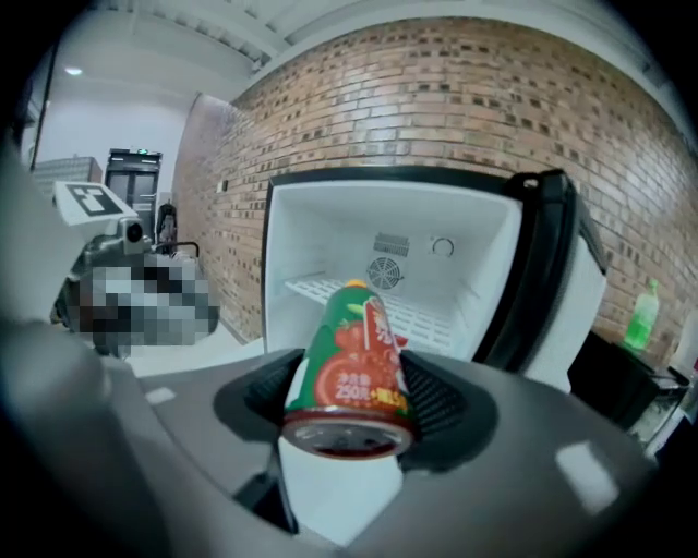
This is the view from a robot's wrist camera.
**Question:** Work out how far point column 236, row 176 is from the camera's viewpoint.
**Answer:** The depth is 103.6 cm.

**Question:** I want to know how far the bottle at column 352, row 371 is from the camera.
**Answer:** About 7.1 cm.

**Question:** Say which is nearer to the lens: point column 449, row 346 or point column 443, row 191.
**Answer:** Going with point column 443, row 191.

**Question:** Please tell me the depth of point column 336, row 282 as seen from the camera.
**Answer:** Roughly 42.3 cm.

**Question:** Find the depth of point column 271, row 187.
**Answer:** Roughly 28.5 cm.

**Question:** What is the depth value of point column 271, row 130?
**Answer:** Approximately 79.3 cm.

